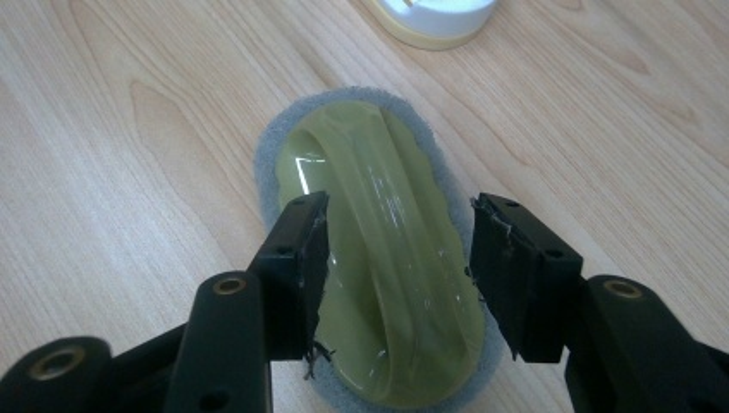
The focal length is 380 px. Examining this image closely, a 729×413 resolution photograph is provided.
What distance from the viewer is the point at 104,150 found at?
0.17 meters

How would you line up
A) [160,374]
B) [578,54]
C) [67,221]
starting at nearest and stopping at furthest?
[160,374], [67,221], [578,54]

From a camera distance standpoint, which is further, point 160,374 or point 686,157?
point 686,157

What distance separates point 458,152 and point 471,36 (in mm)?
65

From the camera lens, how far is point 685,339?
55 millimetres

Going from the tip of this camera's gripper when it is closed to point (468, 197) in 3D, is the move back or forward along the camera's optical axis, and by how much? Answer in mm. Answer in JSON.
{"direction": "forward", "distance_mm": 67}

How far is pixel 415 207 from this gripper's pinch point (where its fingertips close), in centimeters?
1.7

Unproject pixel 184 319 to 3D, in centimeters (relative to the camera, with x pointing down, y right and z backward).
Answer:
(4.7, -7.5, -15.5)

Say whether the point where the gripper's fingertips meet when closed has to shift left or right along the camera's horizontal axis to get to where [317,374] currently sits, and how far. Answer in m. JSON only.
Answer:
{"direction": "left", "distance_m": 0.027}

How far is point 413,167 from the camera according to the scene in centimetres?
14.2

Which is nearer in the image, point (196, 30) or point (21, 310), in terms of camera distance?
point (21, 310)

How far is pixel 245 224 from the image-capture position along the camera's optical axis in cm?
16.7

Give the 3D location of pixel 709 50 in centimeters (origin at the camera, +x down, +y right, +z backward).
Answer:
(-8.9, 19.7, -21.2)

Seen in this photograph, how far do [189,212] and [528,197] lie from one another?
6.24 inches

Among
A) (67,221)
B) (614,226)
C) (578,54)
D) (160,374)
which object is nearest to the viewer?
(160,374)

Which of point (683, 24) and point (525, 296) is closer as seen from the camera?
point (525, 296)

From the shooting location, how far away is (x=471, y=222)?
17.6cm

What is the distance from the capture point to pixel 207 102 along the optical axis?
179mm

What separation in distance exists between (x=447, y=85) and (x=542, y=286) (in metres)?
0.14

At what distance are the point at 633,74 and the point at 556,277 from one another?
194mm

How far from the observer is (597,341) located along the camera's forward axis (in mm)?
60

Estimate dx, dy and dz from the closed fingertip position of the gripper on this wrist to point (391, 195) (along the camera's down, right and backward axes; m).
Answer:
(-0.010, 0.000, -0.007)

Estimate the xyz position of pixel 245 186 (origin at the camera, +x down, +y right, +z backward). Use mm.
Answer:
(-9, -54, -171)

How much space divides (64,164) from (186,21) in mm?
90

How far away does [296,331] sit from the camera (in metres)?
0.07

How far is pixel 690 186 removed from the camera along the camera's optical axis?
19.1 cm

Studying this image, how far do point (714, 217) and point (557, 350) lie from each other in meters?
0.18
